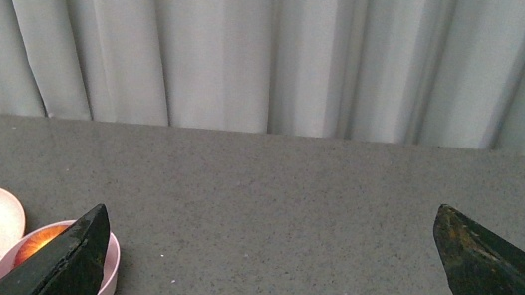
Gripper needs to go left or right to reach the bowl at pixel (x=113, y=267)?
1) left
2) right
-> 1) left
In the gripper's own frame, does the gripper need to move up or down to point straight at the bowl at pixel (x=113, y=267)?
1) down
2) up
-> 1) down
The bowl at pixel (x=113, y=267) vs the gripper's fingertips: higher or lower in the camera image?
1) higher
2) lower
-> 2) lower
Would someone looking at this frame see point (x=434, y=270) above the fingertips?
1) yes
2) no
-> 2) no
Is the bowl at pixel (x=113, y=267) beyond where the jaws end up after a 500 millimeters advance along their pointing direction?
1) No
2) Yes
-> 1) No
